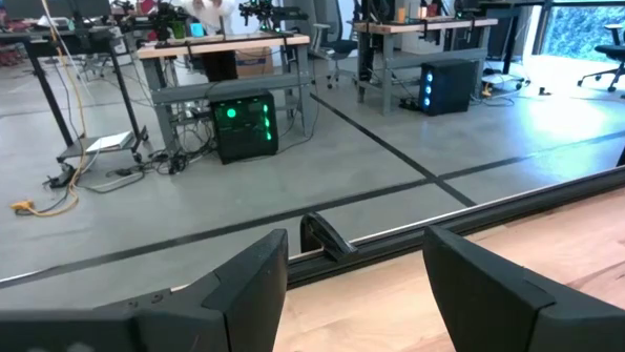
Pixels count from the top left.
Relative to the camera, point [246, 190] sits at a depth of 2.24 metres.
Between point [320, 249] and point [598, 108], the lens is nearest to point [320, 249].
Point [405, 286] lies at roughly 0.32 metres from the camera.
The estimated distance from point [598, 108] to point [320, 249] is 3.91 metres.
